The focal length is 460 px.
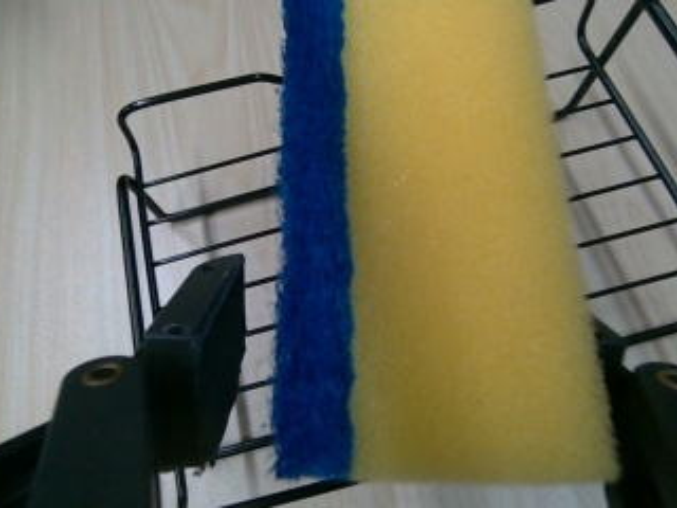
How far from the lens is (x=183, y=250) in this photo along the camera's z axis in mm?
212

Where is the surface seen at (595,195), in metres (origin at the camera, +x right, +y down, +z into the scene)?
(0.114, -0.026, 0.211)

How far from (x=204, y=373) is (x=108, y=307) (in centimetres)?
15.5

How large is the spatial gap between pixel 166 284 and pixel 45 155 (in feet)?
0.347

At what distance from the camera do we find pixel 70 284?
0.686 feet

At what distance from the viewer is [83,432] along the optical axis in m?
0.055

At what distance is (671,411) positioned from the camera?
0.060 m

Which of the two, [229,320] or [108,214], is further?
[108,214]

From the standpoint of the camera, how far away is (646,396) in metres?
0.063

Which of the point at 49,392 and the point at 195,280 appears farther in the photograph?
the point at 49,392

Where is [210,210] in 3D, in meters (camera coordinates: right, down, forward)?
(-0.061, -0.021, 0.217)

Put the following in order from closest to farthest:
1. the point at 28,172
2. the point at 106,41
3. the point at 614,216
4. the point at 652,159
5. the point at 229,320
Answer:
the point at 229,320, the point at 652,159, the point at 614,216, the point at 28,172, the point at 106,41

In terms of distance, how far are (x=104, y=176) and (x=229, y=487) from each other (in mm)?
160

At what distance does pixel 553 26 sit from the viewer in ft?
0.802

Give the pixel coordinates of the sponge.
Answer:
(438,244)

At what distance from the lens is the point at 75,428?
0.056 metres

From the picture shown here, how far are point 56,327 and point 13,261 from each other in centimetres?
4.4

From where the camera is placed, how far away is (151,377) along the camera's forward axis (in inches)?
2.74
